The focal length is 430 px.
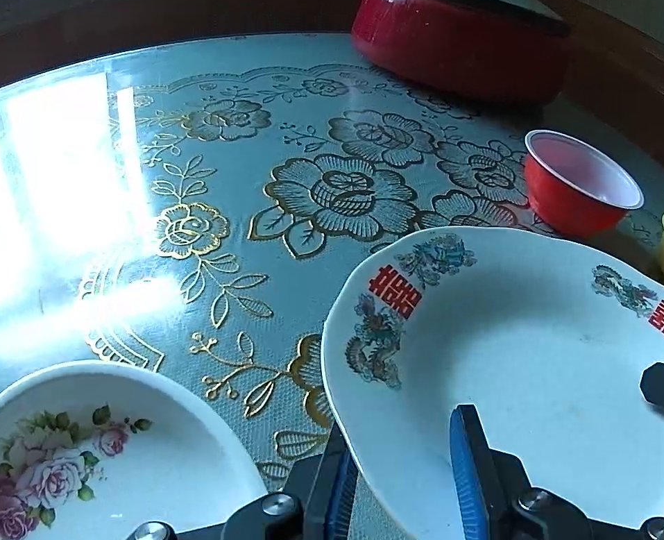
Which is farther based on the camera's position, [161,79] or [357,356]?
[161,79]

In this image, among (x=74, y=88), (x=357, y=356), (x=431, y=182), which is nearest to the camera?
(x=357, y=356)

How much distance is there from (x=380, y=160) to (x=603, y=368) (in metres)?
0.256

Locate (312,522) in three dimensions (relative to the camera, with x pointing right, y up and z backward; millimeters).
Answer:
(-5, -48, -72)

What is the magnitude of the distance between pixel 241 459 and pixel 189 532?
6.8 cm

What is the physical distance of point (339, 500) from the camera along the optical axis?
7.9cm

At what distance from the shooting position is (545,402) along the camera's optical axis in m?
0.147

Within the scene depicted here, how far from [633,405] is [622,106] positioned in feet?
4.549

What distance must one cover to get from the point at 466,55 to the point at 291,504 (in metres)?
0.523

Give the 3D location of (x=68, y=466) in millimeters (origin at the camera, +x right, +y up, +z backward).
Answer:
(-117, -78, -143)

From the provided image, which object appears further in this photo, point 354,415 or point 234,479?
point 234,479

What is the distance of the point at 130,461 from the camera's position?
0.492 feet

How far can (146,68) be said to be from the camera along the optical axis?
1.565 feet

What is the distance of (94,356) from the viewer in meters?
0.194

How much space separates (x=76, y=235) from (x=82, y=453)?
159 millimetres

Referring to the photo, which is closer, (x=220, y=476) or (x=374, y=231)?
(x=220, y=476)

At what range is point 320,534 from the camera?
0.227 ft

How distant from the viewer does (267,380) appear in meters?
0.198

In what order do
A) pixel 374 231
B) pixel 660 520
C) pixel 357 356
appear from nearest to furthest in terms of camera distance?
pixel 660 520, pixel 357 356, pixel 374 231

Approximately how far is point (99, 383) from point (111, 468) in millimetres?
36

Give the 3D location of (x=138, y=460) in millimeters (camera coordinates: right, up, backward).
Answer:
(-83, -75, -150)

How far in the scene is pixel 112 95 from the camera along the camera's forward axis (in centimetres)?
41.5

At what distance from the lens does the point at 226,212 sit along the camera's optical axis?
0.285 metres
